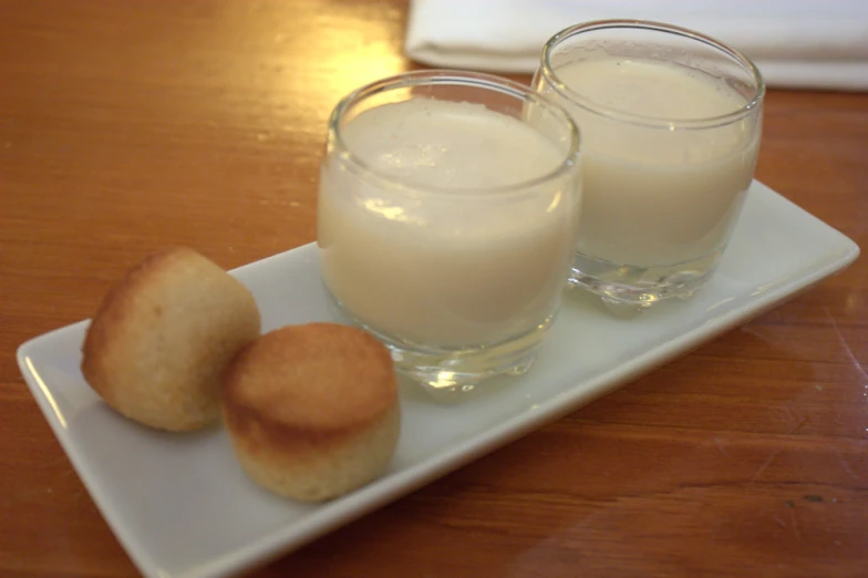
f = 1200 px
Give me the longest visible dimension of the thick glass base at 455,361.

4.6 centimeters.

What's the actual width across the clear glass tumbler at 448,222?

5.8 centimeters.

How wide must the gripper open to fit around the small bread roll at 169,339?

3.7 centimeters.

Estimate the physical length of the glass rim at 462,82 from the picture.

5.9 centimeters.

Between the glass rim at 462,82 and the clear glass tumbler at 448,222, how far is it?

5.5 centimeters.

